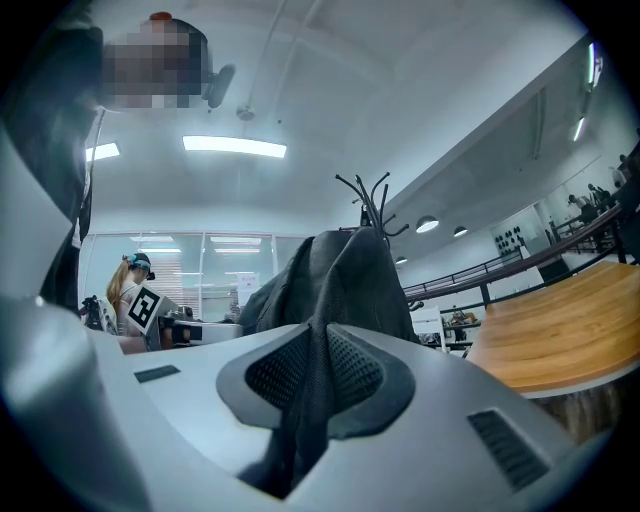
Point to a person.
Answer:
(131, 285)

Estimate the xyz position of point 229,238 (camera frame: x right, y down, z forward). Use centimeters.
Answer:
(-140.8, -19.8, 210.6)

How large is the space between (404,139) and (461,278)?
6142mm

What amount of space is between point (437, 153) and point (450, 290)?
137.1cm

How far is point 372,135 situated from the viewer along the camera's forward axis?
1.936 m

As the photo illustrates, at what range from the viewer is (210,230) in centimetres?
195.4

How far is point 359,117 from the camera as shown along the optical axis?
187.4 cm

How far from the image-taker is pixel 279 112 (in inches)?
65.36

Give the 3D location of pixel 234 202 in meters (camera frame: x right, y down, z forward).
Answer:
(-1.474, -0.829, 2.294)

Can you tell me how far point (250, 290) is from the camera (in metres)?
1.957

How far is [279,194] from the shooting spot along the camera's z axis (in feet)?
8.975

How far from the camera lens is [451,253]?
16.589 feet

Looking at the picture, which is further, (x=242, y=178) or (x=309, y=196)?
(x=309, y=196)

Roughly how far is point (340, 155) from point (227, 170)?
1946mm

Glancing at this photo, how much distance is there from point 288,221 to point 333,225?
88.7 cm

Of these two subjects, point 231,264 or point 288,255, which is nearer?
point 231,264

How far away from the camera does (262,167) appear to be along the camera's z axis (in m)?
2.235

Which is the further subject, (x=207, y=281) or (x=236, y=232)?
(x=236, y=232)
